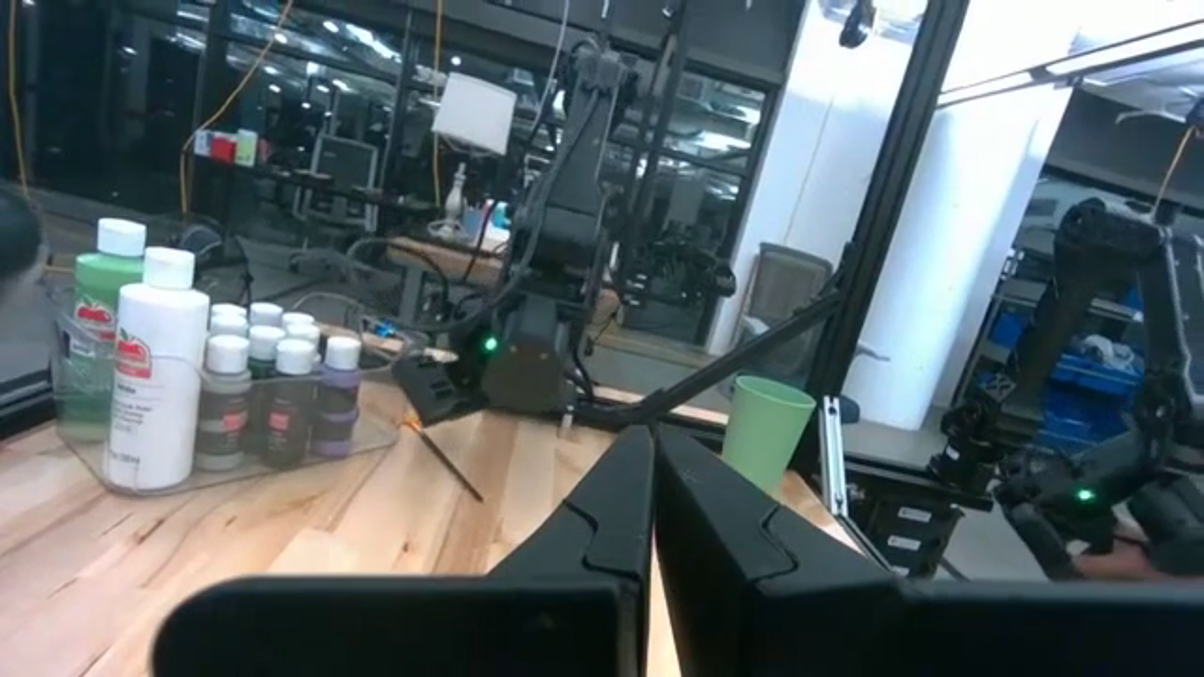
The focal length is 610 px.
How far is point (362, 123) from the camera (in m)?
3.82
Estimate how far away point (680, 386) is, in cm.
78.0
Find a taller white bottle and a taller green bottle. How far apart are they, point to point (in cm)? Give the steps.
Taller white bottle: pixel (157, 378), depth ≈ 39.7 cm
Taller green bottle: pixel (95, 311), depth ≈ 42.6 cm
Difference across the image ≈ 8.0 cm
Depth difference = 42.6 - 39.7 = 2.9 cm
Straight-line distance = sqrt(difference across the image^2 + depth difference^2) = sqrt(8.0^2 + 2.9^2) = 8.5 cm
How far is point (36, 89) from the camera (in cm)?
366.6
